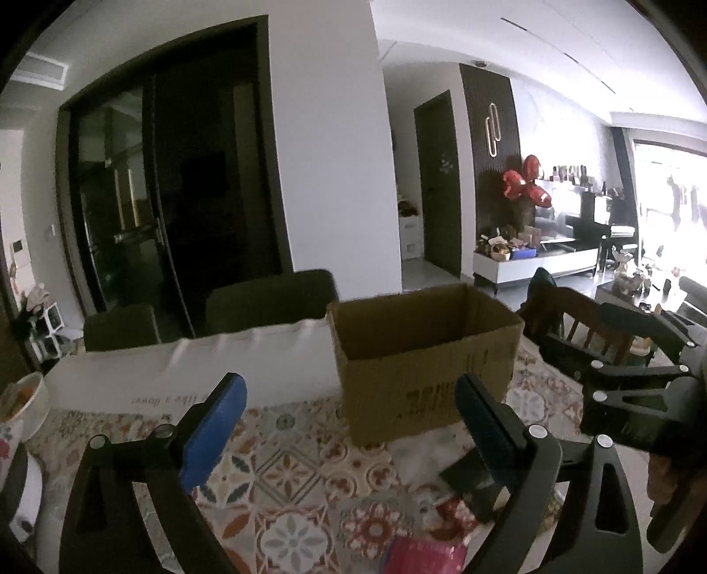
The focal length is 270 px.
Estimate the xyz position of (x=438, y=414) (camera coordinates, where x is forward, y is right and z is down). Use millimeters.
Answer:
(322, 115, 151)

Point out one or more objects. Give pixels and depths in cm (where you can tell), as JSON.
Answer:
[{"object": "patterned tablecloth", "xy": [283, 477], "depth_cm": 28.7}, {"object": "pink packet", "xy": [424, 552]}, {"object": "open cardboard box", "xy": [424, 353], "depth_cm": 27.1}]

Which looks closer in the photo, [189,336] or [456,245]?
[189,336]

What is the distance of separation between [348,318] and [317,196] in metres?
1.060

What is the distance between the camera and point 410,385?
287mm

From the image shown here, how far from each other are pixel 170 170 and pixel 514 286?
293.1 cm

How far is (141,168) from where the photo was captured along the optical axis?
109.0 cm

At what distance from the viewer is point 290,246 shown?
53.66 inches

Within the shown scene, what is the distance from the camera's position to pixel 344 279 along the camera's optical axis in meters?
1.498

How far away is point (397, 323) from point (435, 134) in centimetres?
311.1

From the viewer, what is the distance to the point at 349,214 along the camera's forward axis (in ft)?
4.484

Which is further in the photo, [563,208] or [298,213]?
[563,208]

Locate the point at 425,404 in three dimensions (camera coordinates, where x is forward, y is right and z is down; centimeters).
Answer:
(30.7, 9.2, 12.7)

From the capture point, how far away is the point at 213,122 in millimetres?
1152

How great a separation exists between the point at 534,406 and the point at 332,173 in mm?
1293

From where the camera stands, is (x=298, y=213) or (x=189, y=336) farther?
(x=189, y=336)

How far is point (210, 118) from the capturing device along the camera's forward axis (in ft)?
3.728

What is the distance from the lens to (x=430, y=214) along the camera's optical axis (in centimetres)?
324.6
